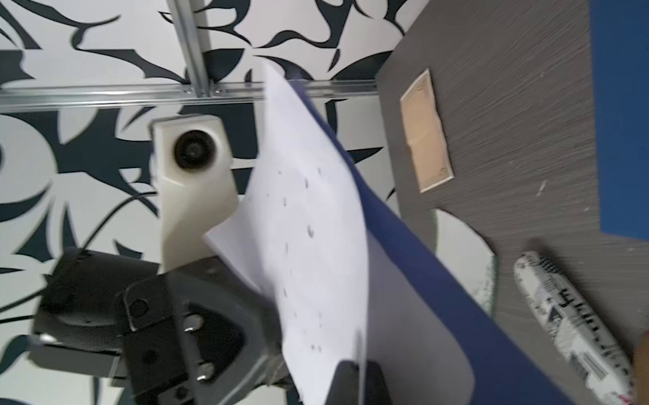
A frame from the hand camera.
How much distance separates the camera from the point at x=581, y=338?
About 35.3 centimeters from the camera.

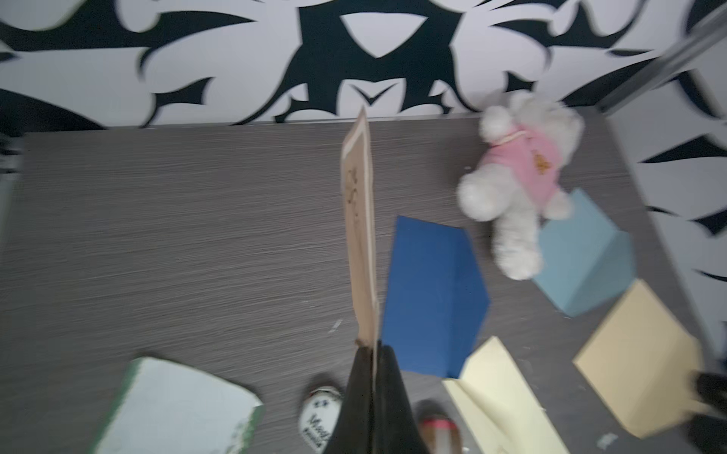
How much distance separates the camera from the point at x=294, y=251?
About 39.6 centimeters from the camera.

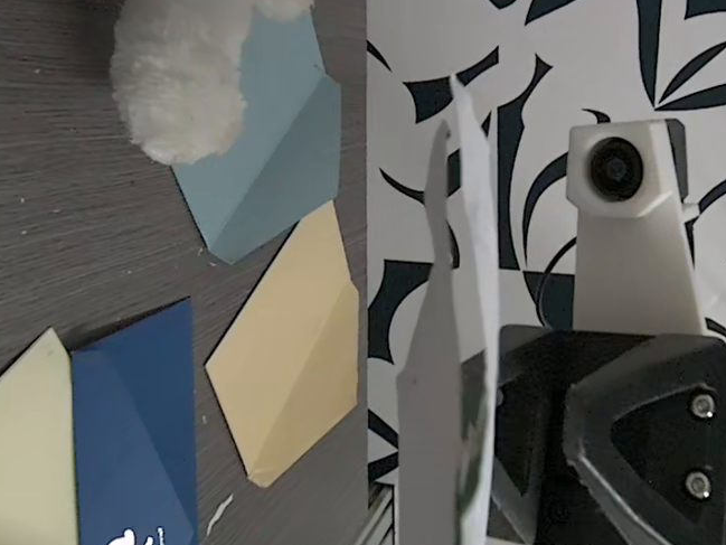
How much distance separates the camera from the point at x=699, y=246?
About 72.4 centimeters from the camera.

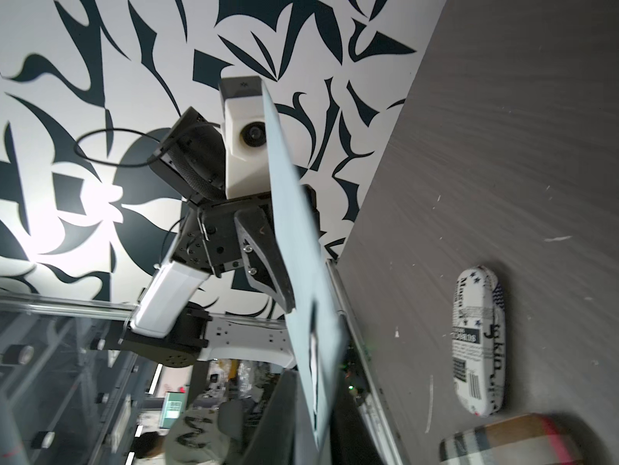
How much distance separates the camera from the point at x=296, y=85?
About 60.4 centimeters from the camera.

